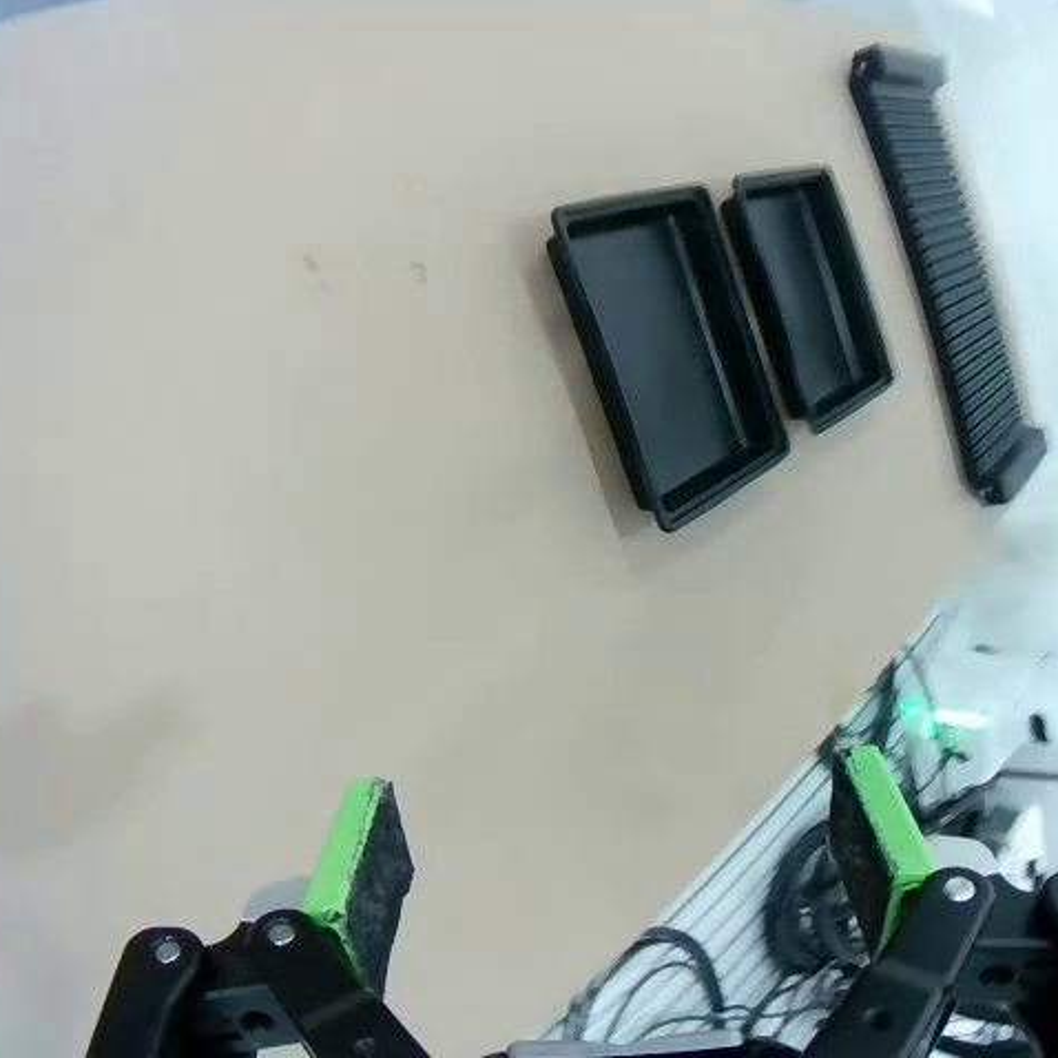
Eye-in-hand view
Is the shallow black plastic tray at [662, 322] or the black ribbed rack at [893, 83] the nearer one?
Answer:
the shallow black plastic tray
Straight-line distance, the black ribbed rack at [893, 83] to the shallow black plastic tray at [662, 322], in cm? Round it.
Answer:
46 cm
